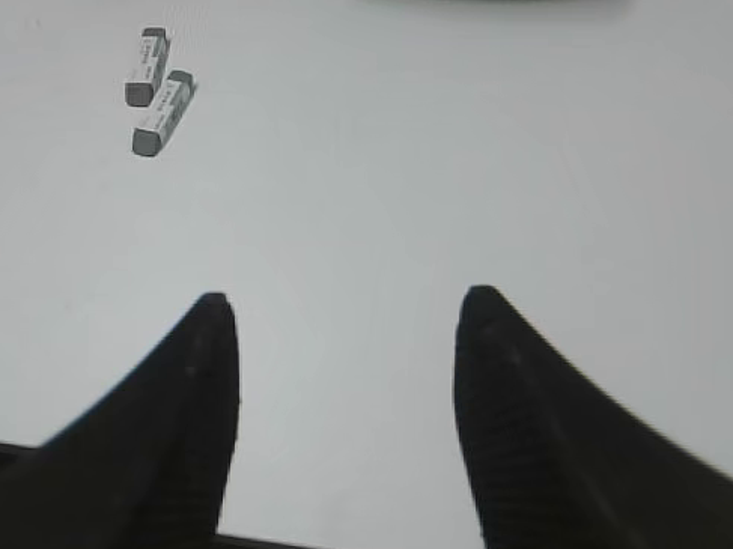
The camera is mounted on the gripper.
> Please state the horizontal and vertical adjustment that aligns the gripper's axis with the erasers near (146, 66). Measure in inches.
The gripper should go 4.6 inches left and 1.7 inches down.
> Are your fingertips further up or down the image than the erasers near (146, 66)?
The fingertips are further down in the image.
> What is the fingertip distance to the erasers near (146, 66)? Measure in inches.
14.5 inches from the fingertips.
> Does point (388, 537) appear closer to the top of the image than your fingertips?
No.
